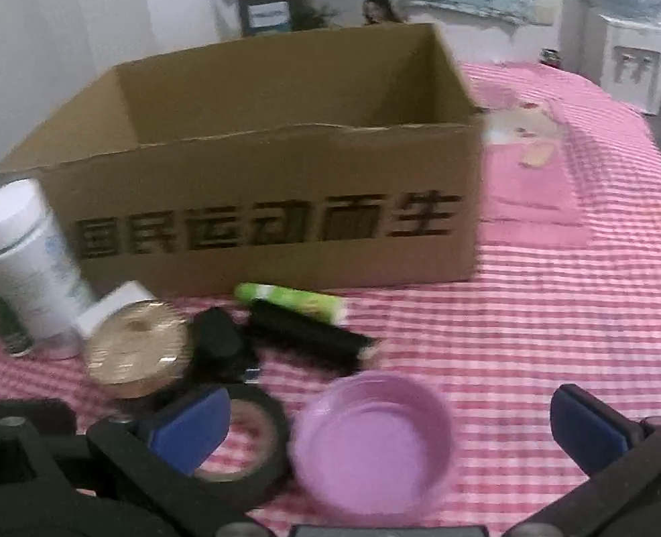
farther one between the spot at pixel <538, 332> and the spot at pixel <357, 16>: the spot at pixel <357, 16>
camera range to the spot at pixel <633, 378>: 0.24 metres
the spot at pixel <590, 371> vs the spot at pixel <15, 389> nearer: the spot at pixel <590, 371>
the spot at pixel <184, 6> depth estimate: 1.63 metres
measured depth of the spot at pixel <449, 68>: 0.32 metres
